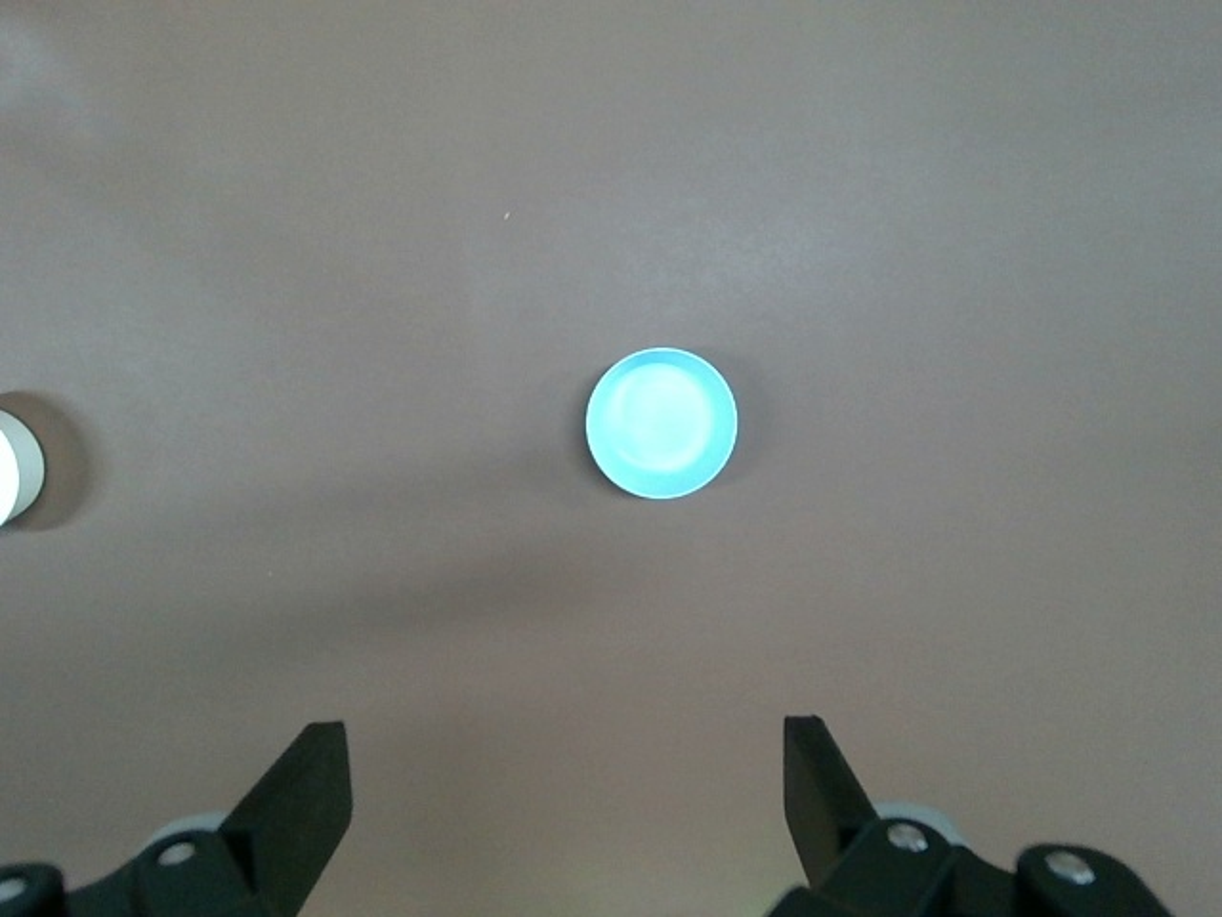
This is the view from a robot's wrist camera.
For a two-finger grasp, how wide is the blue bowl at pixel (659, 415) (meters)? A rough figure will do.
I'd put it at 0.12 m.
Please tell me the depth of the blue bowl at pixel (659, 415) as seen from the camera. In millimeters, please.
Looks like 631 mm.
